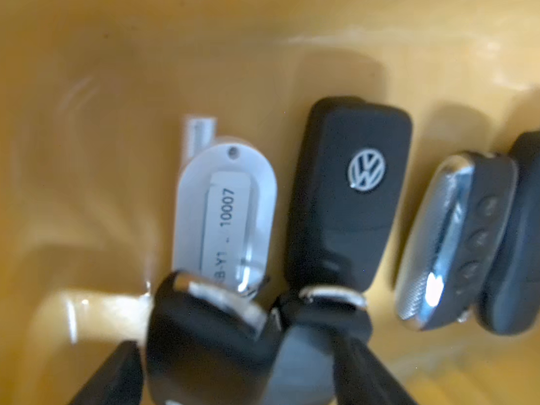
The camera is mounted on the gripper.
- Turning the picture a quarter turn clockwise, is the black car key at pixel (358, 136) then above or below the white tag at pixel (230, 187)? Format: JSON
- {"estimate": "below"}
- From the camera's angle, does the black car key at pixel (358, 136) head right if it's pushed at the white tag at pixel (230, 187)? Format: JSON
- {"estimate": "no"}
